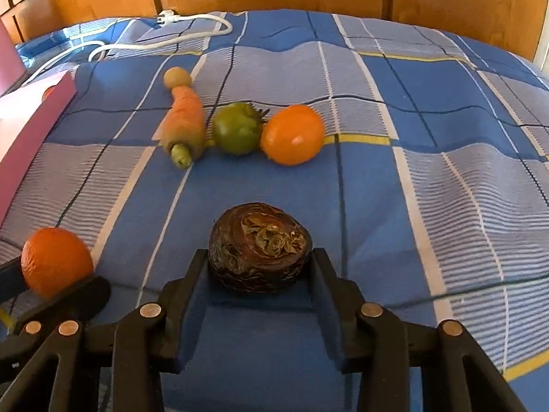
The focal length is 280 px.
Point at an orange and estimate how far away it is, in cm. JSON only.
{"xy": [293, 135], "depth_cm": 15.4}
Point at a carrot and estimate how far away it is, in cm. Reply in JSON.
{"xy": [185, 124], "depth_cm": 16.1}
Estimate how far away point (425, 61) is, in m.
0.257
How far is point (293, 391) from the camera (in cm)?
8.3
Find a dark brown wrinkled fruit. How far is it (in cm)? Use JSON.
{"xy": [260, 248], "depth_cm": 10.5}
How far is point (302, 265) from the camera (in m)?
0.106
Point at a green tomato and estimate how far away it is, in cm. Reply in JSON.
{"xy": [237, 131], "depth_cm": 16.1}
